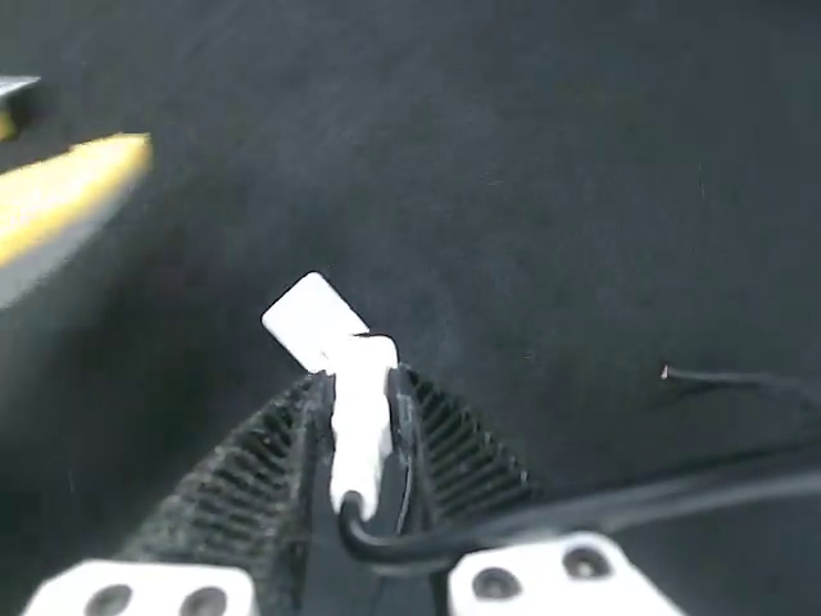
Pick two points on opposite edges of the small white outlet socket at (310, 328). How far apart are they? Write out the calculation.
Physical span ≈ 3.3 cm
Opposite edges: (288, 351), (342, 298)
Span in the image = √((342 - 288)² + (351 - 298)²) = 76 px
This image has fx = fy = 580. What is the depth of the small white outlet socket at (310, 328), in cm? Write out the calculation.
Distance = focal length × physical span / span in the image = 580 × 3.3 / 76 = 25.2 cm
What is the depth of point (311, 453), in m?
0.107
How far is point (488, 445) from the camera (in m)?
0.102
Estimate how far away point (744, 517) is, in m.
0.276
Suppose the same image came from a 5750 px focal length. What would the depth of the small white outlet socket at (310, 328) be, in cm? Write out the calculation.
Distance = focal length × physical span / span in the image = 5750 × 3.3 / 76 = 249.7 cm
